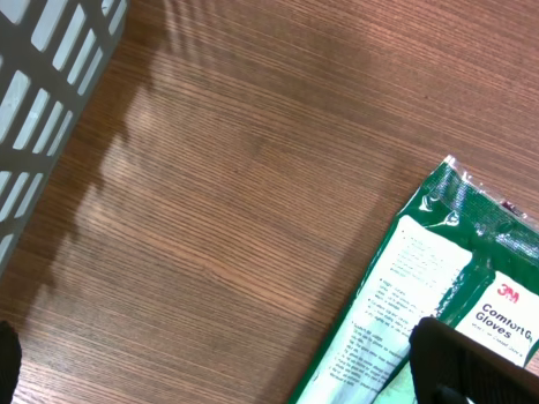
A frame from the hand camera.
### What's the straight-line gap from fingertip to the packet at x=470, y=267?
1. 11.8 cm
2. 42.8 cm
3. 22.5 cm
3

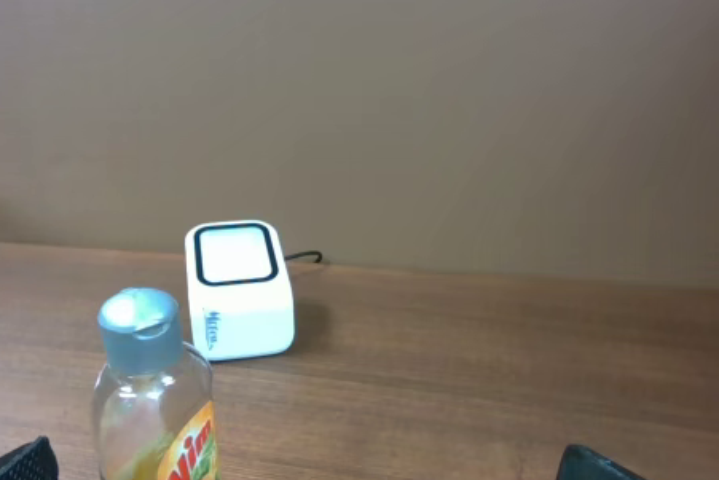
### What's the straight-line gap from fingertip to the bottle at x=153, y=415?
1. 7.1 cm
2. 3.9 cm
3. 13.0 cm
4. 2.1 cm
3

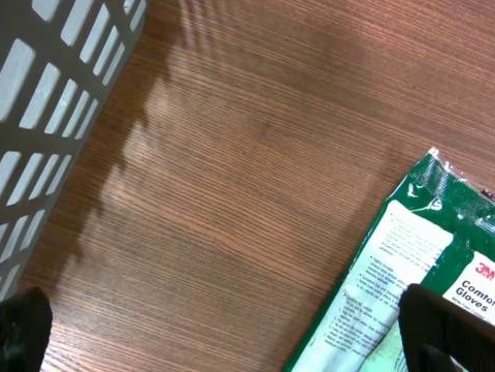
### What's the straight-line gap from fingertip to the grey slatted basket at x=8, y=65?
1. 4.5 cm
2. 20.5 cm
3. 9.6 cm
3

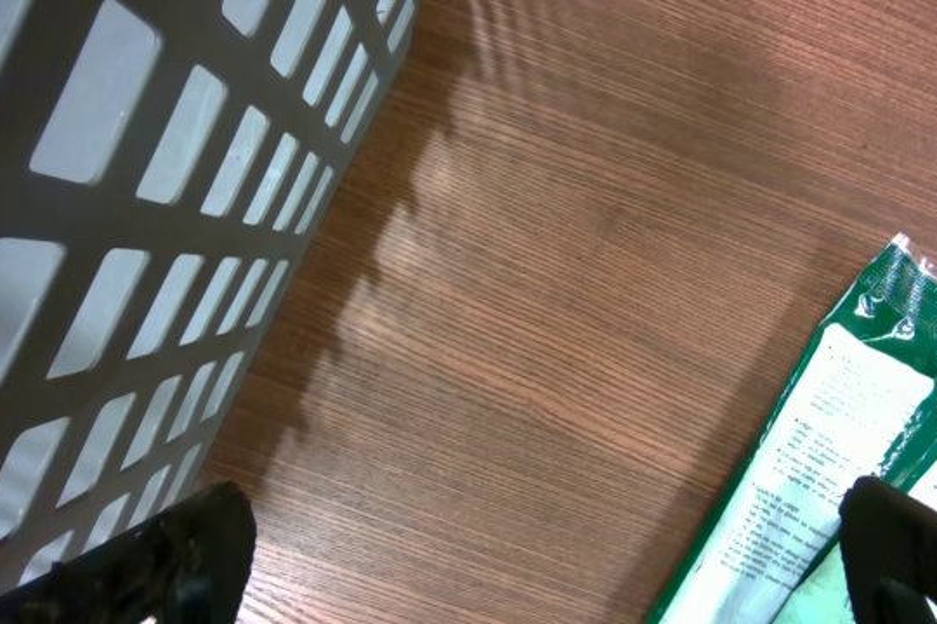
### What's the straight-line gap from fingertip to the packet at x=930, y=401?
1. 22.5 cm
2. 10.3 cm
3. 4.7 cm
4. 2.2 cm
1

